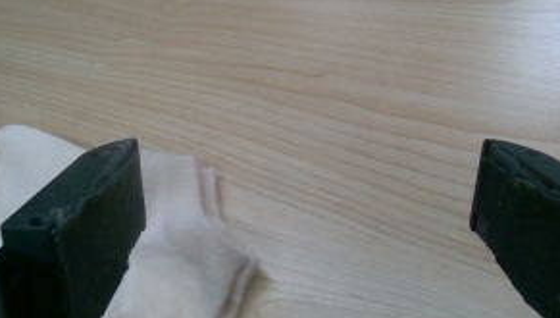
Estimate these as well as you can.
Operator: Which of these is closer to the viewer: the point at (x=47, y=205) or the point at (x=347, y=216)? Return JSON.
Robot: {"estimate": "point at (x=47, y=205)"}
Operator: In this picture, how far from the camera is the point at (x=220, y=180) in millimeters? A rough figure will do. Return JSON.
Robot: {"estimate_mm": 204}
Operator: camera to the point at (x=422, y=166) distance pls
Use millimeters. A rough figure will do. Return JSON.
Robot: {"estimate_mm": 188}
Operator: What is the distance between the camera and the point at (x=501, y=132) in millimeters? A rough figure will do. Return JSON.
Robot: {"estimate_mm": 191}
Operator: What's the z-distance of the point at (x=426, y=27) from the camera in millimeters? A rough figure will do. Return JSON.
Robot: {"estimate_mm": 245}
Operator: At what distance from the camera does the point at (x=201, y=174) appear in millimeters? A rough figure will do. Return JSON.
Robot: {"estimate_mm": 208}
